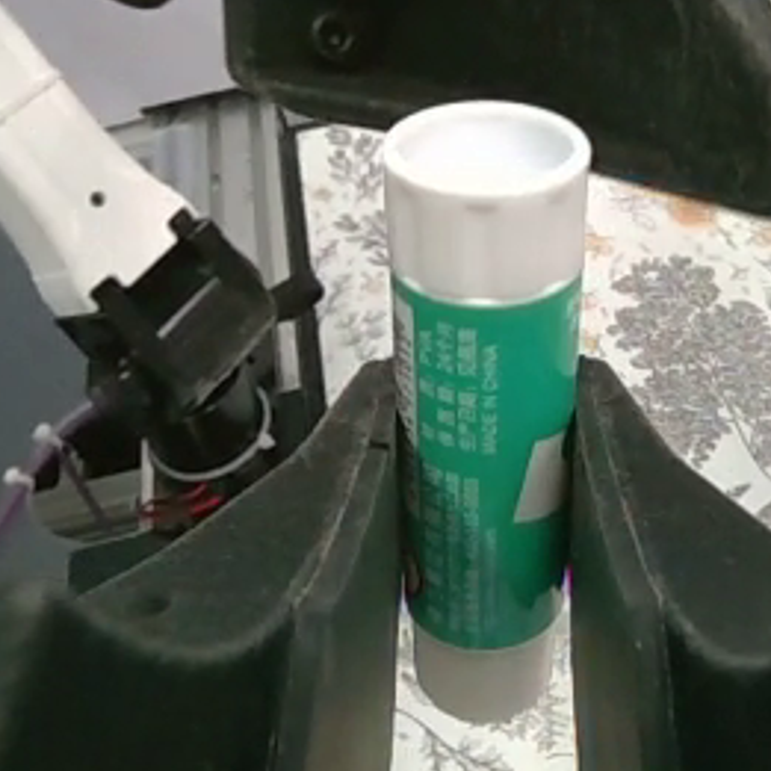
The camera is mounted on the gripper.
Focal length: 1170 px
Camera distance of the glue stick at (x=485, y=178)?
a) 0.10 m
b) 0.35 m
c) 0.06 m
d) 0.19 m
Answer:
a
Give me the depth of the small white cap at (x=480, y=686).
a) 0.57 m
b) 0.06 m
c) 0.13 m
d) 0.27 m
Answer:
c
In this image, is the glue stick at (x=485, y=178) narrower than 0.04 m?
a) Yes
b) No
Answer:
a
